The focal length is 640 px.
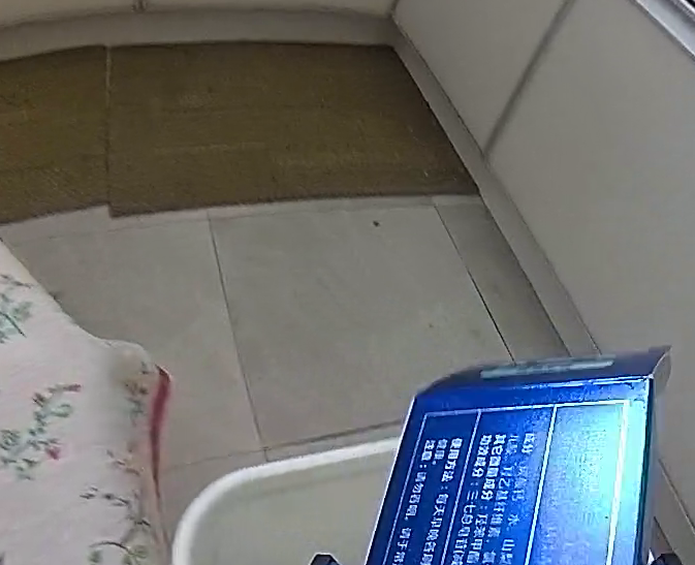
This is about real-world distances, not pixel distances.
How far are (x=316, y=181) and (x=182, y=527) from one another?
0.622 meters

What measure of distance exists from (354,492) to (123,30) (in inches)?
34.55

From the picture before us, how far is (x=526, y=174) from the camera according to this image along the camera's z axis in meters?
0.712

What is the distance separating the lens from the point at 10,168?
0.734 meters

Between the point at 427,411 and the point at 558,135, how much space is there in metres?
0.584

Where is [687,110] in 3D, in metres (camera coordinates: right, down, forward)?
(0.282, -0.163, 0.486)

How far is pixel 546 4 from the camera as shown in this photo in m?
0.653

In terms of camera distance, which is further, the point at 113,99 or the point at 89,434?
the point at 113,99

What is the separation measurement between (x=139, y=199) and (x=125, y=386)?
0.473m

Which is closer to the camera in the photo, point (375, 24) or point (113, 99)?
point (113, 99)

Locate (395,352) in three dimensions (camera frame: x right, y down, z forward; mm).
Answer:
(50, 74, 674)

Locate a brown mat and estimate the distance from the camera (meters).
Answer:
(273, 130), 0.873 meters

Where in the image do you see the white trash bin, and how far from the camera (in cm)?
(231, 502), 26.2 cm

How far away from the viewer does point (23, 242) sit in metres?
0.667

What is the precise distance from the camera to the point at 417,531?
118 mm

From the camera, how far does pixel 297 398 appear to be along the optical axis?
614mm

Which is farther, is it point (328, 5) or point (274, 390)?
point (328, 5)

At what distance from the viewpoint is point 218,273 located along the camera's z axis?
0.695 m

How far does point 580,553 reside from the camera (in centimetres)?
9.5
